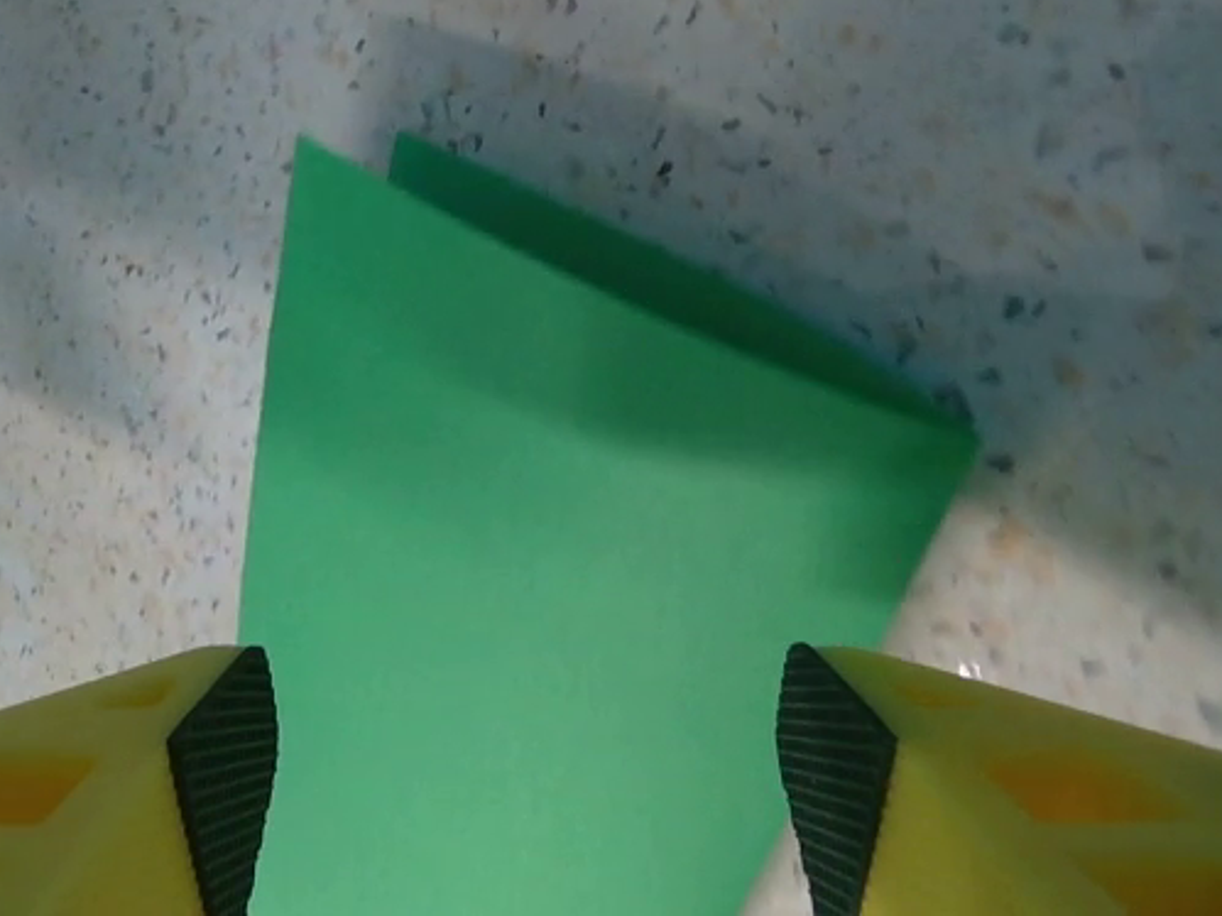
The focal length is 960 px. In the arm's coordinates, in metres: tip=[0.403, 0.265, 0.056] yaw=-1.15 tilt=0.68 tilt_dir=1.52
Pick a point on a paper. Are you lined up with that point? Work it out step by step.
Paper: at (554, 518)
Going straight down, the gripper lands at: (711, 554)
Offset right in the image ~ -0.024 m
Offset up in the image ~ 0.001 m
Image right, in the arm's axes = (cos(yaw), sin(yaw)) = (cos(-1.15), sin(-1.15)) = (0.408, -0.913)
Image up, in the arm's axes = (-sin(yaw), cos(yaw)) = (0.913, 0.408)
Move = offset right * image right + offset up * image up = -0.024 * (0.408, -0.913) + 0.001 * (0.913, 0.408) = (-0.009, 0.022) m
New position = tip + move = (0.403, 0.265) + (-0.009, 0.022) = (0.394, 0.287) m
Distance to move = sqrt((-0.009)**2 + 0.022**2) = 0.024 m
Lined up (within 0.02 m)? 0.024 >= 0.02, so no
